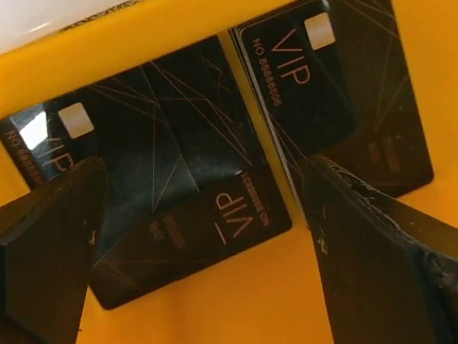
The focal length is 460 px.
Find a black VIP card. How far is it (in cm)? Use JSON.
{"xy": [322, 49], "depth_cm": 16.0}
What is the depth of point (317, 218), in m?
0.13
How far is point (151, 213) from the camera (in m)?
0.17
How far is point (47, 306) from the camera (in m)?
0.09
